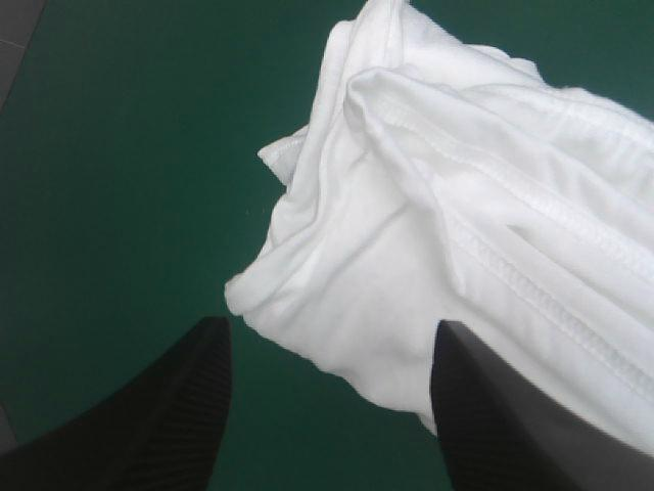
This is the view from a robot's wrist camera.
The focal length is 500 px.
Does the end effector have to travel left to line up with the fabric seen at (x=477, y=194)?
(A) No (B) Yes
A
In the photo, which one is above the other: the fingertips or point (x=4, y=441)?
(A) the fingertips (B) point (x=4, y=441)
A
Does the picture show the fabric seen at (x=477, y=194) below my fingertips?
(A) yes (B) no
B
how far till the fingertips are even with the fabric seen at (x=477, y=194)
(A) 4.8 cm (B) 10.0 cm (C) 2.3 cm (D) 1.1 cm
B
